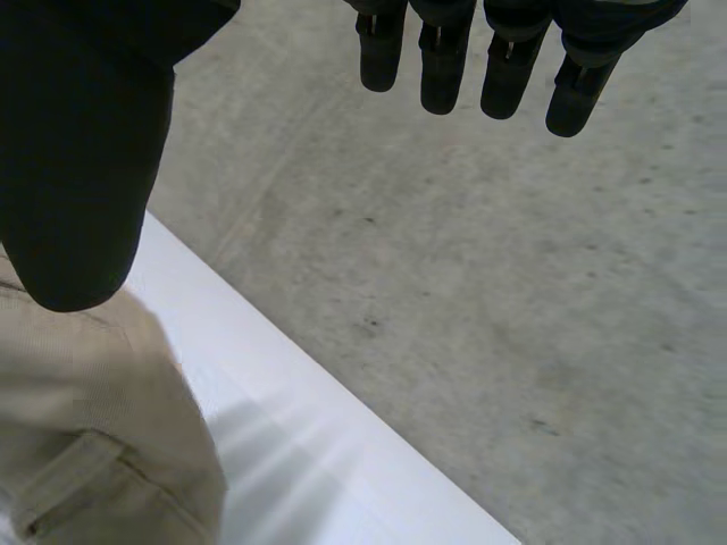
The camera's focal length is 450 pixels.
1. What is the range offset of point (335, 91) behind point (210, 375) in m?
0.170 metres.
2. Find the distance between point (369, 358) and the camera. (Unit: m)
0.512 metres.
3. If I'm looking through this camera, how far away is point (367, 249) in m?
0.517 metres.
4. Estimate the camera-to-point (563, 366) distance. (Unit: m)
0.462 metres.
